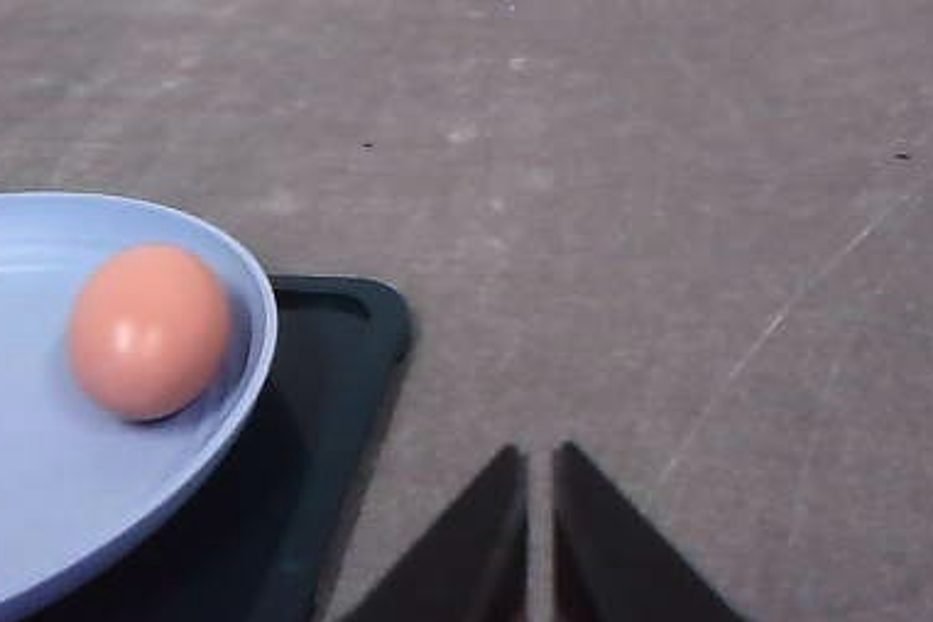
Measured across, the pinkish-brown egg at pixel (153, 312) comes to 4 centimetres.
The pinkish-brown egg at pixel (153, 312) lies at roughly 30 centimetres from the camera.
